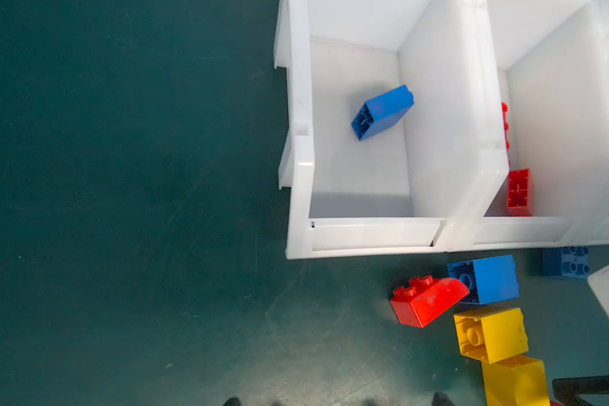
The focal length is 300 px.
Moving 6.7 centimeters along the pointing direction, do the gripper's fingertips overshoot the blue brick at pixel 381,112?
=> nope
Does the blue brick at pixel 381,112 have to be shifted right or left in the frame to come in line with the gripper?
=> left
Where the blue brick at pixel 381,112 currently is, that's where the bins at pixel 299,131 should go; what's the move in the camera's left/right, up/down and forward/back directions? Answer in cm.
=> right 5.1, up 3.1, forward 6.2
